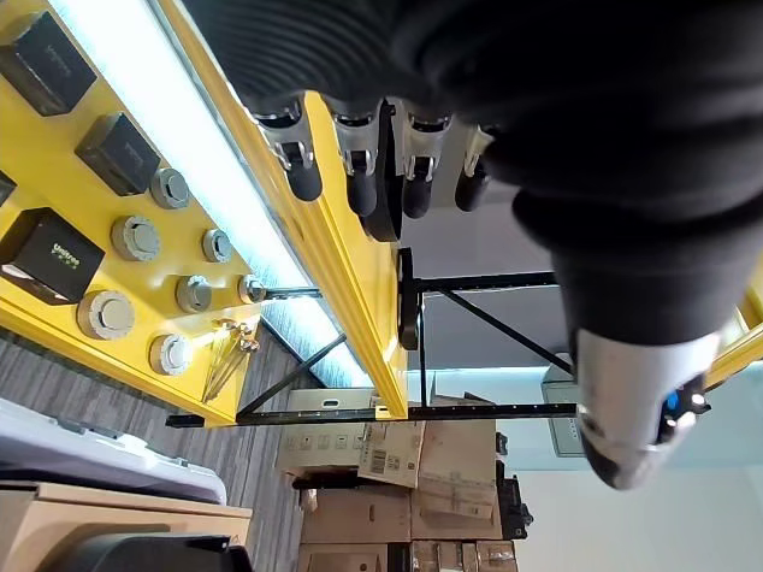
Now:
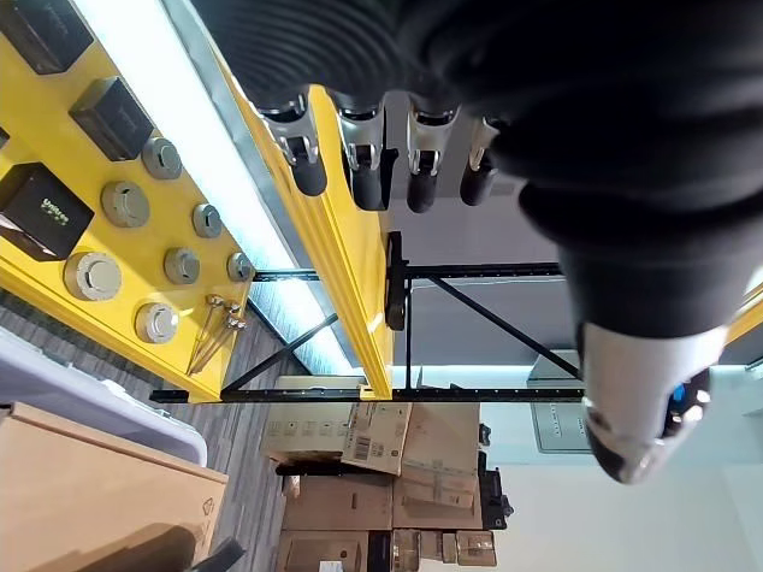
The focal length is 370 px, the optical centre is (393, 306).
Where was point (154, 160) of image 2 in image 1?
[162, 191]
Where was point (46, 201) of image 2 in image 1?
[56, 246]
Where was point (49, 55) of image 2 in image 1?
[53, 97]
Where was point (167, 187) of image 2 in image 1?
[177, 216]
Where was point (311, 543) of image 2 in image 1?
[330, 557]
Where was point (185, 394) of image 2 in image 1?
[201, 419]
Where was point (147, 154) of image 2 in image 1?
[155, 186]
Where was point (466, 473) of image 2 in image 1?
[484, 485]
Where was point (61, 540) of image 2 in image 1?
out of view
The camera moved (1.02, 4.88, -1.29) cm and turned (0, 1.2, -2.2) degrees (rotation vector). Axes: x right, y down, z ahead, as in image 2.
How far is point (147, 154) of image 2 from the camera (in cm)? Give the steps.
In image 1: (155, 186)
Lens distortion: small
Without the rotation = (155, 186) rotated by (0, -1.2, 2.2) degrees = (149, 175)
Disparity in y = 175 - 154 = 21 px
Pixels from centre = 175 - 306 = -131 px
Depth = (focal length · move down - pixels from centre · move ahead) / disparity = (370 · 4.88 - (-131) · (-1.29)) / 21 = (1805.6 - 168.99) / 21 = 1636.61 / 21 = 77.9 cm
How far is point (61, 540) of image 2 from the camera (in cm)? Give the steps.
In image 1: out of view, so can't triangulate
Estimated depth ≈ 28.8 cm
